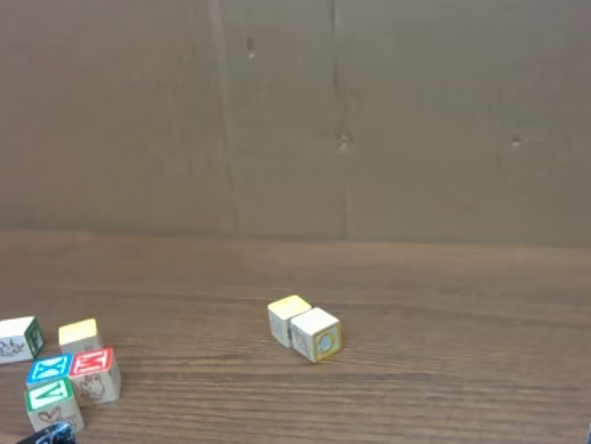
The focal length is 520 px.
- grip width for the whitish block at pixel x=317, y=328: 0.040 metres
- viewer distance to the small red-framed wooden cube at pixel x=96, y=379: 0.391 metres
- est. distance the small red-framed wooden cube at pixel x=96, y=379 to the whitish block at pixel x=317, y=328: 0.172 metres
